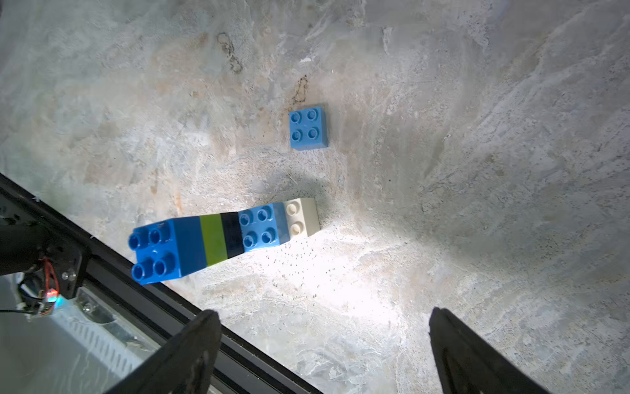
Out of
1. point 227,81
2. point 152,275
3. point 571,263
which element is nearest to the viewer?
point 152,275

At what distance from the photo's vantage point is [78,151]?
11.93 inches

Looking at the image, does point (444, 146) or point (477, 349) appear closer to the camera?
point (477, 349)

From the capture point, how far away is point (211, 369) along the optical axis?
9.4 cm

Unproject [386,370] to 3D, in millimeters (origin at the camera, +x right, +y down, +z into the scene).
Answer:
(61, 152, 205)

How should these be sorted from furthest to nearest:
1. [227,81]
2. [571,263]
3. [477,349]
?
[227,81] > [571,263] > [477,349]

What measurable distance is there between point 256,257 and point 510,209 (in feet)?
0.773

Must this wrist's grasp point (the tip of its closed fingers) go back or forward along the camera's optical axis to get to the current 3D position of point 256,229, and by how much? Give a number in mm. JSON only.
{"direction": "forward", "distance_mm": 84}

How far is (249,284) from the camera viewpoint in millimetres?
239

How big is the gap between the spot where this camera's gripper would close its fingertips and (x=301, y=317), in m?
0.147

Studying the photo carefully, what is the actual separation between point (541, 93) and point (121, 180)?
449mm

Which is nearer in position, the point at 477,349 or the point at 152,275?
the point at 477,349

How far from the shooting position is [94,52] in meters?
0.294

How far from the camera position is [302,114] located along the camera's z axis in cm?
20.6

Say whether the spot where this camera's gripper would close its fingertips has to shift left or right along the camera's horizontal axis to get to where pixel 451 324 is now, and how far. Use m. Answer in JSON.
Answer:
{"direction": "right", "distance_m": 0.050}

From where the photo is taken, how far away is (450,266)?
19.2 centimetres

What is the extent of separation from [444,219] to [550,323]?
10.8 centimetres

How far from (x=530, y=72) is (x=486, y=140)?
58 mm

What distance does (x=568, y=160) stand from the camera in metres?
0.171

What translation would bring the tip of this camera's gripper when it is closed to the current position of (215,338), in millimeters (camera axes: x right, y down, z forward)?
(-47, 8, 2)

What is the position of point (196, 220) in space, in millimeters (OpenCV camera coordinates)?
(-84, 16, 150)

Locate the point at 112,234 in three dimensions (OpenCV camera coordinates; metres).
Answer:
(-0.272, 0.048, 0.289)

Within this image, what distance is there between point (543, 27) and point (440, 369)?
0.797 ft

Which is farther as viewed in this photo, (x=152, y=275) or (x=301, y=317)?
(x=301, y=317)

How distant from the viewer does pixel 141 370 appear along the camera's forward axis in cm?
6.5

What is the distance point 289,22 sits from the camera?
226mm

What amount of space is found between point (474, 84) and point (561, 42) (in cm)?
6.5
